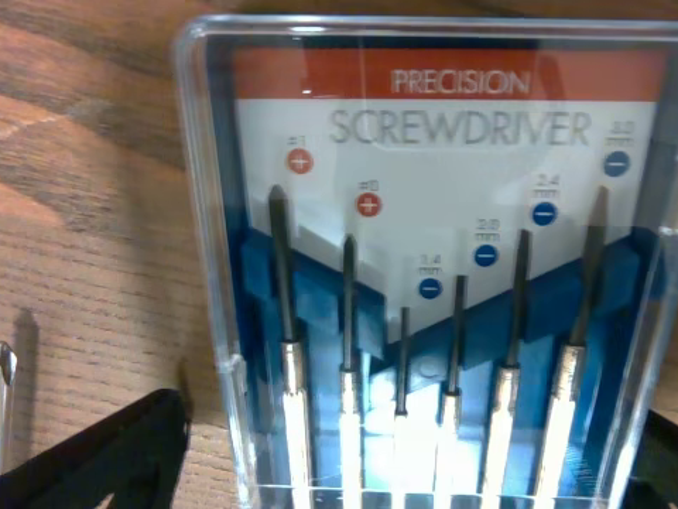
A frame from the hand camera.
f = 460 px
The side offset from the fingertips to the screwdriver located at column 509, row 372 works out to 0.02 metres to the right.
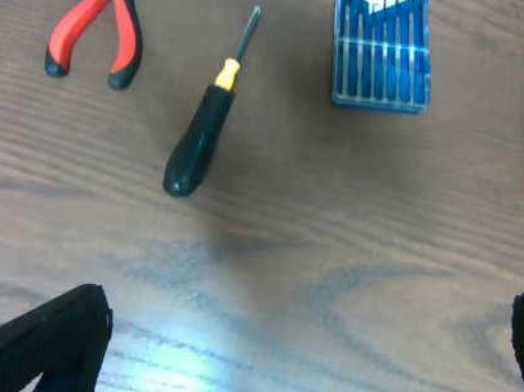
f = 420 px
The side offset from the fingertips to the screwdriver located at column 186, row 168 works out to 0.08 metres to the left.
